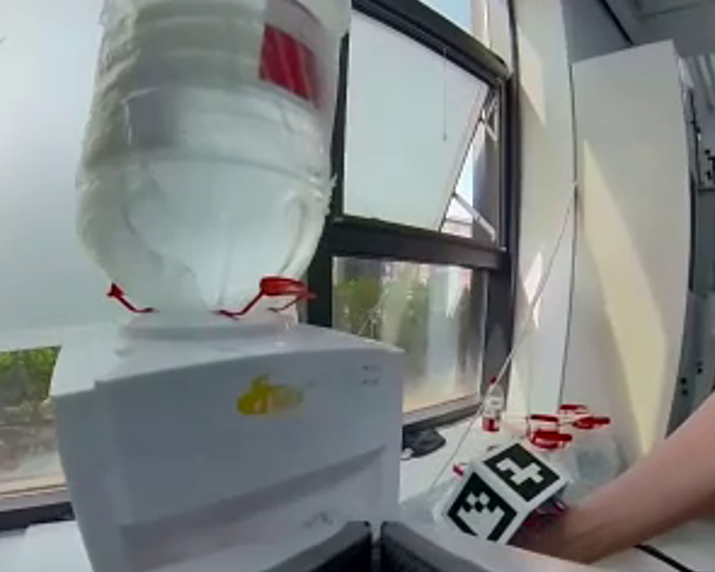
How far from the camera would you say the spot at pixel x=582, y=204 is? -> 129 centimeters
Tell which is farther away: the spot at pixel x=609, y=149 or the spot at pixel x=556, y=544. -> the spot at pixel x=609, y=149
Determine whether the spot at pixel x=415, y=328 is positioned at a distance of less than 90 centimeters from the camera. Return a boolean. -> false
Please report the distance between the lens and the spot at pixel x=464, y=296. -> 151 centimeters
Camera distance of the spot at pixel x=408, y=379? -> 133 centimeters
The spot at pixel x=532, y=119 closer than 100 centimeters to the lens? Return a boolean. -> false
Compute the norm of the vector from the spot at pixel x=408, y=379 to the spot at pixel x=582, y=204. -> 96 centimeters
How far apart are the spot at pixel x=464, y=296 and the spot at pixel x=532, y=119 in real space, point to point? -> 84 centimeters
